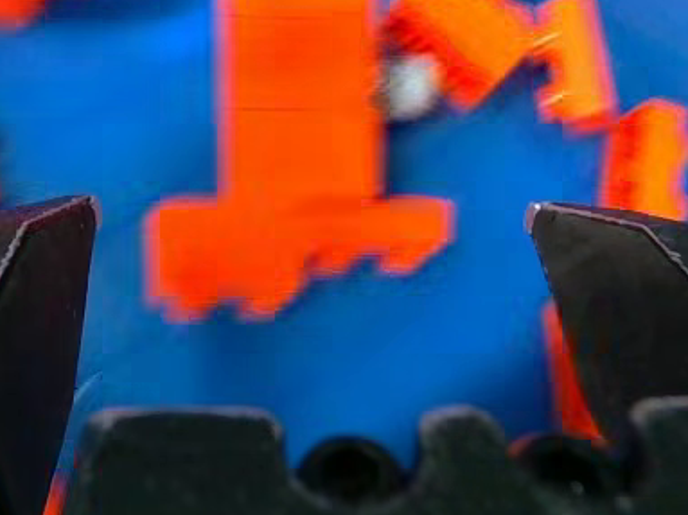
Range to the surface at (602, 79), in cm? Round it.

Approximately 17 centimetres

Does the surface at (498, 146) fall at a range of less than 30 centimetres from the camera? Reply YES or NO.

YES

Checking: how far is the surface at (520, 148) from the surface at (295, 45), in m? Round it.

Approximately 0.06 metres

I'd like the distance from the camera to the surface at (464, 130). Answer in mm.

Approximately 166 millimetres

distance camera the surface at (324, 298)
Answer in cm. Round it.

Approximately 15 centimetres

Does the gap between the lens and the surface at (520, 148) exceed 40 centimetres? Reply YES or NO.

NO

